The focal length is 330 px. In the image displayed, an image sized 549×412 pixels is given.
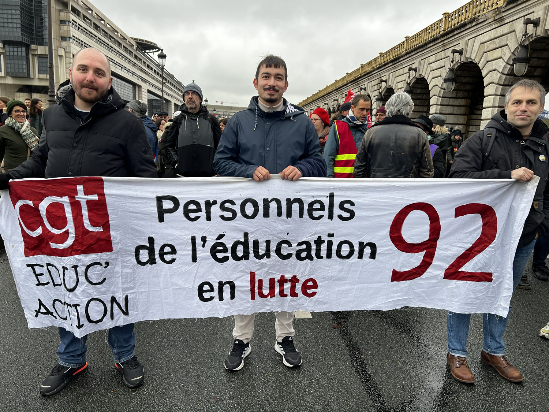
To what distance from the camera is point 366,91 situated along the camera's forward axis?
2839 cm

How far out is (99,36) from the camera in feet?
205

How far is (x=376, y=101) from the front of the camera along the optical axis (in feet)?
77.8

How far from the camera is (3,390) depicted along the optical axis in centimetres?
215

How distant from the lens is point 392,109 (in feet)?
10.6

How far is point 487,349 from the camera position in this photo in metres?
2.53

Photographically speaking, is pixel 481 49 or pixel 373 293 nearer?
pixel 373 293

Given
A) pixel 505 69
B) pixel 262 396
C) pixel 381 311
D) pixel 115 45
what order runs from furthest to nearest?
pixel 115 45, pixel 505 69, pixel 381 311, pixel 262 396

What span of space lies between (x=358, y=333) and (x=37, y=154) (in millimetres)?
2931

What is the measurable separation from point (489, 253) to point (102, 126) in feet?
9.32

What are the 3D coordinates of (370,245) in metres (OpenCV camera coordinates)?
(0.71, 0.29, 2.45)

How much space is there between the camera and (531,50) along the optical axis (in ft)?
42.9

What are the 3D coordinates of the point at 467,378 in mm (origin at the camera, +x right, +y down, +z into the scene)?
(1365, 1216, 2346)

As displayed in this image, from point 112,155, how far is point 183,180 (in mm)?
483

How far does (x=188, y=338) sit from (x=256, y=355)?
632mm

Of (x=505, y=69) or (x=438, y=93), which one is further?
(x=438, y=93)

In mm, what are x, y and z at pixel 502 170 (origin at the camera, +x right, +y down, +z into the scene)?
(1614, -249, 2348)

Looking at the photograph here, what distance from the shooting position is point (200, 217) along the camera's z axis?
232cm

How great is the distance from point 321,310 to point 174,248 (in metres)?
1.17

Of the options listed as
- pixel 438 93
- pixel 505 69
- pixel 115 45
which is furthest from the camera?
pixel 115 45

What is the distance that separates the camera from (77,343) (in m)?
2.28

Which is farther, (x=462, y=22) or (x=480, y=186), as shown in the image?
(x=462, y=22)

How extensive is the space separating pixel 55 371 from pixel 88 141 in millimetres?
1553
